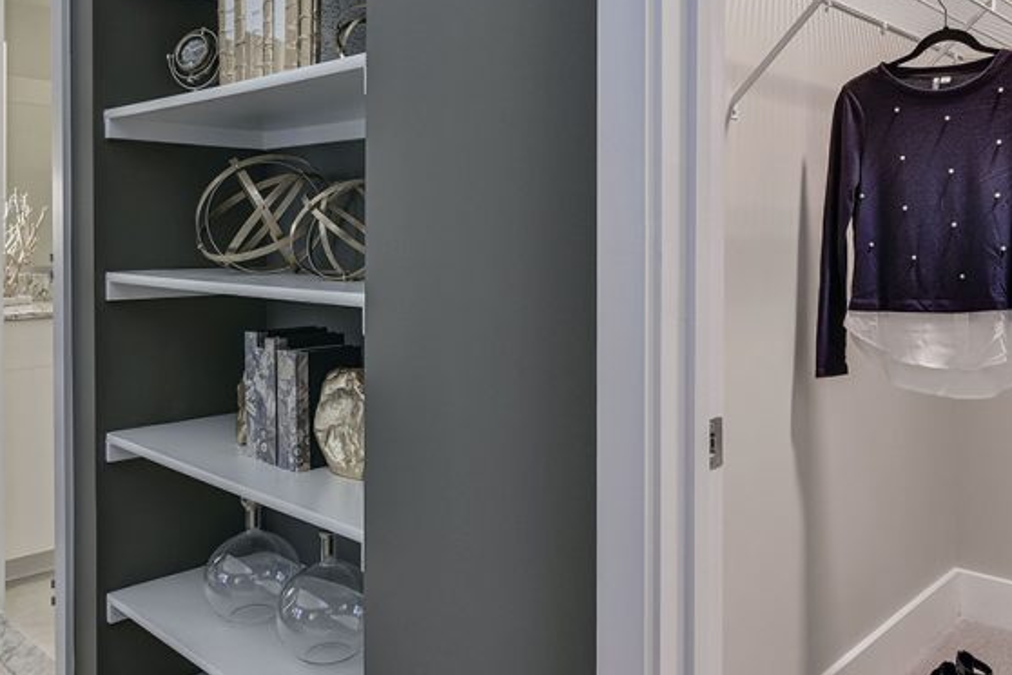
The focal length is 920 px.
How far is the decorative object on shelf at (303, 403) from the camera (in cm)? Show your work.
Endpoints: (315, 345), (315, 468)
Real span: about 23.0 cm
Apparent span = 468 - 345 = 123 px
Distance = focal length * real span / apparent span = 920 * 23.0 / 123 = 172.0 cm
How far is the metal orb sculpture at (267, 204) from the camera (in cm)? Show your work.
Endpoints: (203, 189), (323, 189)
Real span: about 26.0 cm
Apparent span = 323 - 203 = 120 px
Distance = focal length * real span / apparent span = 920 * 26.0 / 120 = 199.3 cm
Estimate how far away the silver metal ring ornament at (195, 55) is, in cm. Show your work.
Endpoints: (193, 29), (192, 91)
Real span: about 13.2 cm
Apparent span = sqrt((193 - 192)^2 + (91 - 29)^2) = 62 px
Distance = focal length * real span / apparent span = 920 * 13.2 / 62 = 195.9 cm
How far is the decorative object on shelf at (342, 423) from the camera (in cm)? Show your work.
Endpoints: (342, 367), (342, 478)
Real span: about 19.8 cm
Apparent span = 478 - 367 = 111 px
Distance = focal length * real span / apparent span = 920 * 19.8 / 111 = 164.1 cm
